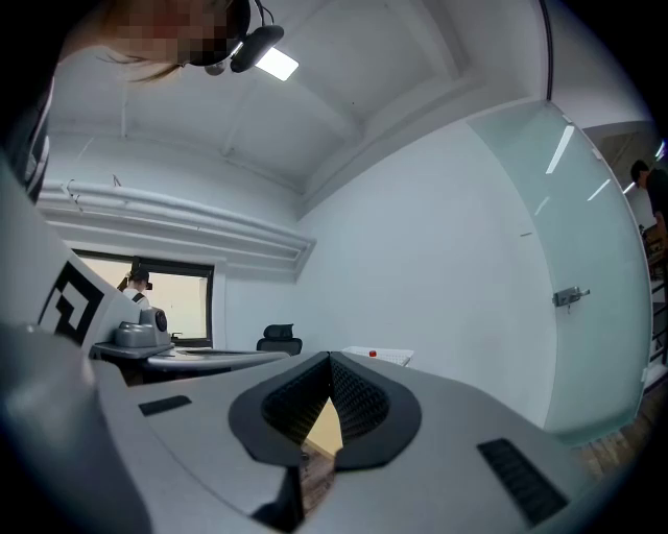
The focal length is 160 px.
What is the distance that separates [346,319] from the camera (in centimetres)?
148.6

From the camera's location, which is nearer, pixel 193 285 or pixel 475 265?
pixel 475 265

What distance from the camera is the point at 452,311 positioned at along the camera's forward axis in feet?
2.908

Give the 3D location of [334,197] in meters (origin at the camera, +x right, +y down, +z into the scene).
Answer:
(0.011, -0.870, 1.776)

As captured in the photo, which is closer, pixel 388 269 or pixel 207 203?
pixel 388 269

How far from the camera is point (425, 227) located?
1.063 metres

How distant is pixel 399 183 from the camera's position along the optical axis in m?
1.228

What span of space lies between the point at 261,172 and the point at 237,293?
67.52 inches

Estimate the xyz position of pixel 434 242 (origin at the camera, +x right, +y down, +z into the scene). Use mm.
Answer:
(723, -203, 1011)

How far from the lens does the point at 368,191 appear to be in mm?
1447

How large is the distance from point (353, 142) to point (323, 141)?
0.430 m

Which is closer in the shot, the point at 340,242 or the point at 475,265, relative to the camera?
the point at 475,265

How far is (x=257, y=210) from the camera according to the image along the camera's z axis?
186.6 centimetres

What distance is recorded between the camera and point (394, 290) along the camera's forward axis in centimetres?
119.5

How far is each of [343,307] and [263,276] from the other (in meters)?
1.049

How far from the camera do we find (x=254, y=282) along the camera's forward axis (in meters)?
1.750

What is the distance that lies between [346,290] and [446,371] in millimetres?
1069
